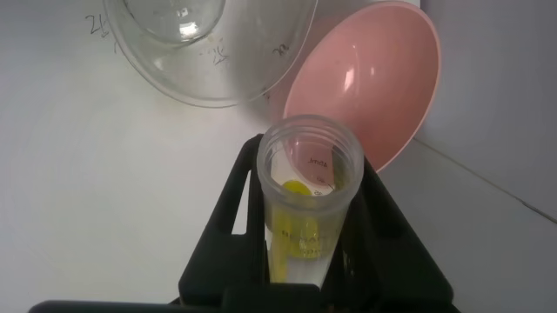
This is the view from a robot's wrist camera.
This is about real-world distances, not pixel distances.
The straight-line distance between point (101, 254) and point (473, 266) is 480 millimeters.
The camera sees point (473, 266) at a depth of 408 millimeters.
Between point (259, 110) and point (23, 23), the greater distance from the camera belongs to point (259, 110).
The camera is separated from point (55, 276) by 257 millimeters.
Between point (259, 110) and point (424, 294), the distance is 219 millimeters.
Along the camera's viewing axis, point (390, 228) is 82 millimeters out.
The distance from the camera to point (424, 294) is 62 millimeters.
